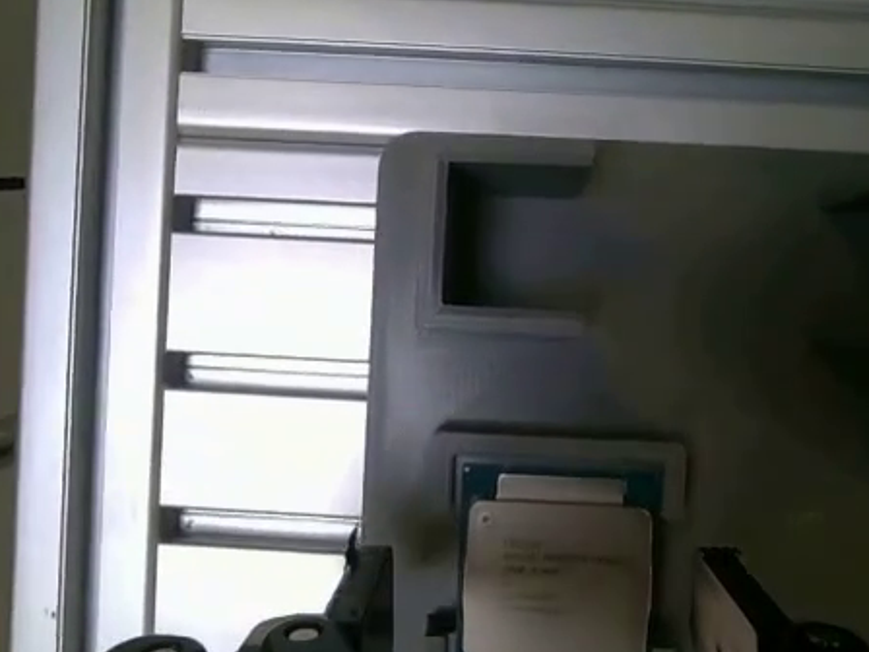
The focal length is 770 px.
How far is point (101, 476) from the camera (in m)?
0.20
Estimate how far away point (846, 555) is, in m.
0.19
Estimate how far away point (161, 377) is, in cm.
19.6
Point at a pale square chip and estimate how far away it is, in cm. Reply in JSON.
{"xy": [557, 573], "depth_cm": 17.3}
